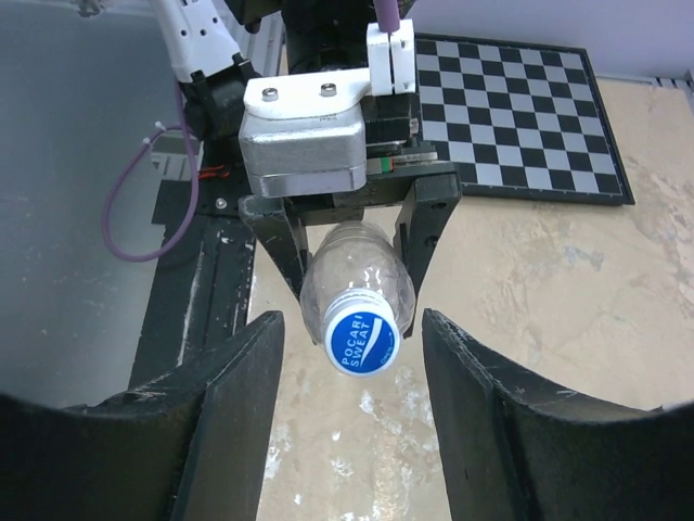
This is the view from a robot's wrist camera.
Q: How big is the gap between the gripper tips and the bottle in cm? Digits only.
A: 1.9
